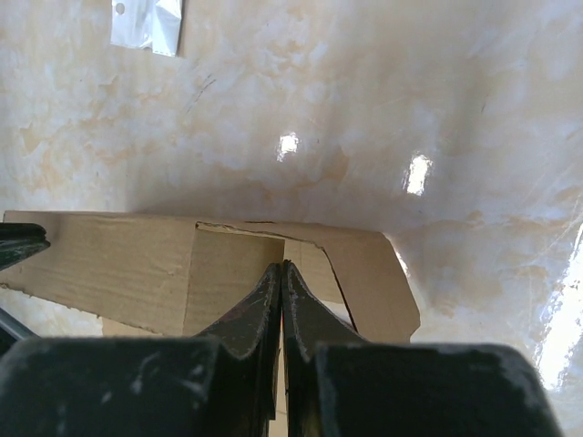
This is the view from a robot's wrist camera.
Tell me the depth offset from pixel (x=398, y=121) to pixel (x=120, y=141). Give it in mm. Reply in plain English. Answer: Relative to pixel (x=398, y=121), pixel (x=120, y=141) is further back by 114 mm.
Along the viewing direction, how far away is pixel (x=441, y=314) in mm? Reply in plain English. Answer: From the viewpoint of this photo, pixel (x=441, y=314) is 192 mm away.
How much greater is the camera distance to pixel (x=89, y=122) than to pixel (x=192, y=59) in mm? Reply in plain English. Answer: Behind pixel (x=192, y=59), at a greater camera distance, sits pixel (x=89, y=122), by 70 mm.
